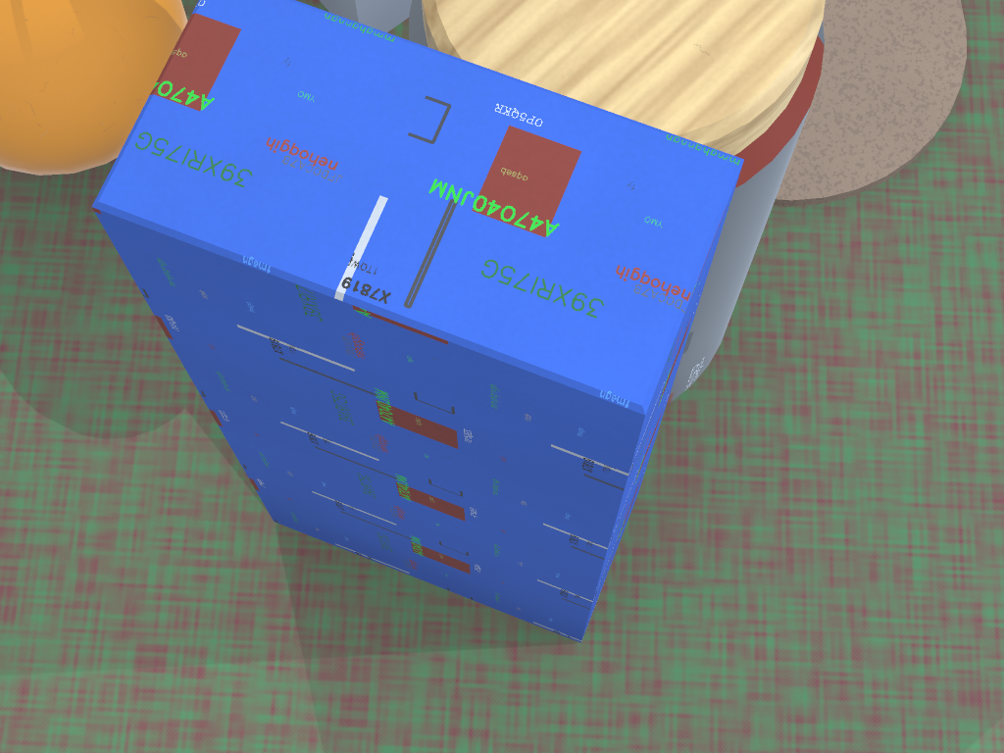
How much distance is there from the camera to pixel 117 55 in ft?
1.25

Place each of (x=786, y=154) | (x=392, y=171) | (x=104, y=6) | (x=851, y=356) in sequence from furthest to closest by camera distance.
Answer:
1. (x=851, y=356)
2. (x=104, y=6)
3. (x=786, y=154)
4. (x=392, y=171)

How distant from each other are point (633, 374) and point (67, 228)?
0.25 metres

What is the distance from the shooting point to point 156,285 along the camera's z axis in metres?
0.24

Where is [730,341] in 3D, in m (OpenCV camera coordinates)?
(0.057, -0.009, 0.412)

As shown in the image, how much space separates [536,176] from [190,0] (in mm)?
250

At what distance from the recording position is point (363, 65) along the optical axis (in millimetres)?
227

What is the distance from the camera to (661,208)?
8.67 inches

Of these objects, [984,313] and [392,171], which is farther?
[984,313]

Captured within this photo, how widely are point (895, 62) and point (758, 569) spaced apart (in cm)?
14.1

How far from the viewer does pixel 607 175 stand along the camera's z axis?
222mm

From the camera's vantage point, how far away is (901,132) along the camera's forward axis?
42.6 centimetres

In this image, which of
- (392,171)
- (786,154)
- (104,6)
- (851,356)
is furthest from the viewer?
(851,356)

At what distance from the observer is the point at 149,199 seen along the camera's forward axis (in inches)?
8.69

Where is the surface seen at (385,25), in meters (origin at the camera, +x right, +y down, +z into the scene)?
(-0.031, -0.093, 0.436)

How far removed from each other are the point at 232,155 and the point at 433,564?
0.534 ft

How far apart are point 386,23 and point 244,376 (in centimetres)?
18.6

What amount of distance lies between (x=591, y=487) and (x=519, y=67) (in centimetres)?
7.0

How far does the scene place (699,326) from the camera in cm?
35.2

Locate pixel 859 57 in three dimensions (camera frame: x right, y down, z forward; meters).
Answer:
(0.094, -0.084, 0.433)

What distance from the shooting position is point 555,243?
21.9 centimetres

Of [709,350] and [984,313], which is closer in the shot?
[709,350]
